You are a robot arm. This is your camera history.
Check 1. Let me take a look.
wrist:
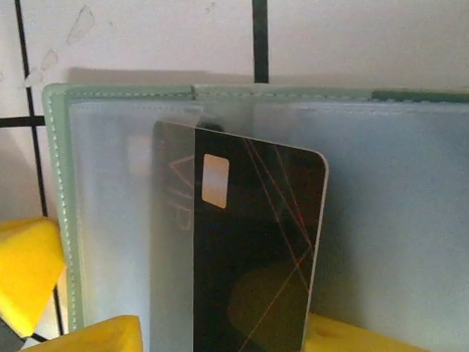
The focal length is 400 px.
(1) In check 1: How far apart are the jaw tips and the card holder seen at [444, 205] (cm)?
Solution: 5.7
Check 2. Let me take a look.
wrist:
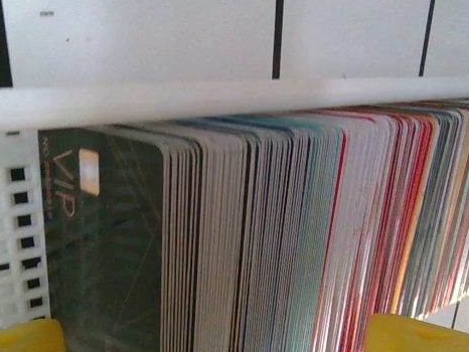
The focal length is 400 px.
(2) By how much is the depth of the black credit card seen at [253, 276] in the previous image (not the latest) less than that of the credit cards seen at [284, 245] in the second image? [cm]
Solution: 2.5
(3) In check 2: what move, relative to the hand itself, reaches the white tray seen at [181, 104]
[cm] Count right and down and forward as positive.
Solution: -0.7, -4.8, 2.7
